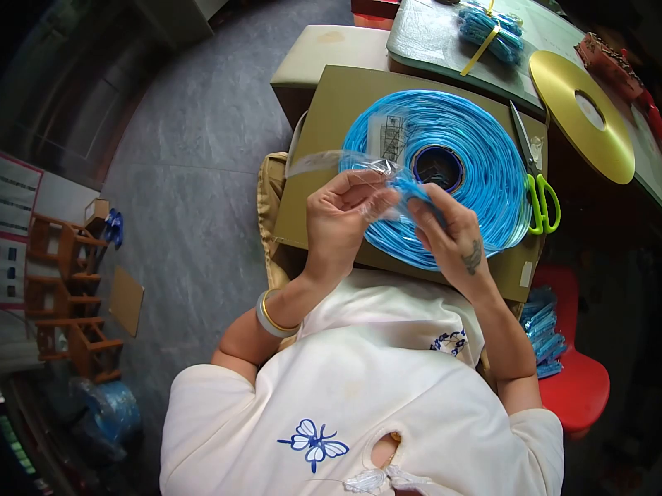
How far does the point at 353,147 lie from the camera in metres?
0.35

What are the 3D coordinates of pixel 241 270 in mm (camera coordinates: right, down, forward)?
(-368, 91, 991)

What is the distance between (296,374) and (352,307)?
0.518ft

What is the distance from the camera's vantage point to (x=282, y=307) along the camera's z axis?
26.0 centimetres

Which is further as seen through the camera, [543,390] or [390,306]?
[543,390]

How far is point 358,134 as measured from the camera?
0.35 metres

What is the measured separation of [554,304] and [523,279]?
0.29 metres

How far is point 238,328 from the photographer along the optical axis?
29.2cm

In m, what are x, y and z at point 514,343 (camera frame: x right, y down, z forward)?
(0.220, 0.115, 0.232)

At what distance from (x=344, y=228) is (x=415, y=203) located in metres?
0.07

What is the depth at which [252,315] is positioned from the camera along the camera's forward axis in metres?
0.28

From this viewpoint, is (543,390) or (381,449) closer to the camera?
(381,449)

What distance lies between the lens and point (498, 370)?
0.878 feet

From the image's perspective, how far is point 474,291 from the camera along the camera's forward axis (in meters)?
0.21

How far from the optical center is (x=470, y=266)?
205 mm

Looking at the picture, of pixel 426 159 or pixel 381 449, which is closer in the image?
pixel 381 449

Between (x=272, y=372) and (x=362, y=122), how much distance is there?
353 millimetres

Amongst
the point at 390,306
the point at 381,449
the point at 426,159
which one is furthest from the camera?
the point at 426,159

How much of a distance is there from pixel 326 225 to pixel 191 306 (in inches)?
41.86

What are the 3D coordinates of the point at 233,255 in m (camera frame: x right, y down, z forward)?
(-0.407, 0.030, 1.009)

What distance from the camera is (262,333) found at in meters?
0.28

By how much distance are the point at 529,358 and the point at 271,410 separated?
1.053 ft

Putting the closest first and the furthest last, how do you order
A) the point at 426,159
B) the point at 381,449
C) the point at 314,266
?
the point at 381,449, the point at 314,266, the point at 426,159
